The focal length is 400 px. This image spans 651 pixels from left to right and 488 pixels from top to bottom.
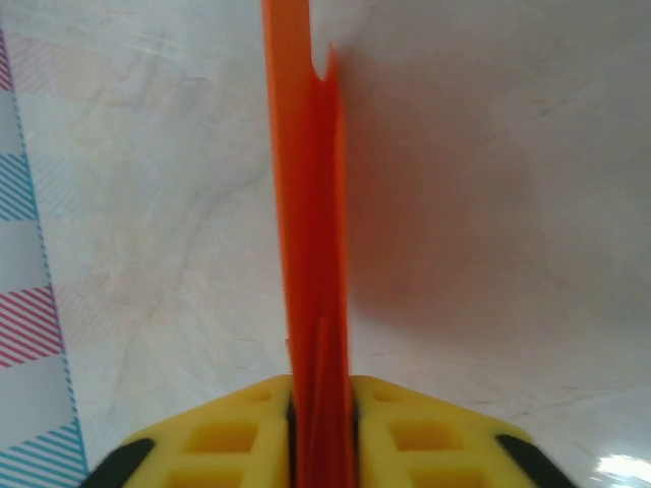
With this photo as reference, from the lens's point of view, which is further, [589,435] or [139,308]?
[139,308]

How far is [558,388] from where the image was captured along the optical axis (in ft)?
0.403

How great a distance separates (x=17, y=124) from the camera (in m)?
0.496

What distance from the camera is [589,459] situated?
0.119m

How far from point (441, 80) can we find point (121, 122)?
250mm

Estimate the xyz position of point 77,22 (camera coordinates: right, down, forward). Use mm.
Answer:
(-199, -183, 325)

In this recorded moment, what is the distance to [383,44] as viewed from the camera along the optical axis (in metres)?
0.148

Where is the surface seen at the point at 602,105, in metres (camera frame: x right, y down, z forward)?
(0.077, -0.038, 0.107)

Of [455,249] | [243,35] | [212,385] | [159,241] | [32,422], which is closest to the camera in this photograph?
[455,249]

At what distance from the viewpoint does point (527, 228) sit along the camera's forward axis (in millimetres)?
124

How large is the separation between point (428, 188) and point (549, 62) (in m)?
0.052

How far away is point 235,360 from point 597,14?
0.221 m

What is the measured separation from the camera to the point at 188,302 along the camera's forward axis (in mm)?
261

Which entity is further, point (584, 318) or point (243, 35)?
point (243, 35)

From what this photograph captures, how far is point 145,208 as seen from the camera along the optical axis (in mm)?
285

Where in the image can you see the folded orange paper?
(310, 254)

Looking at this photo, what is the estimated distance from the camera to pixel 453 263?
141 millimetres
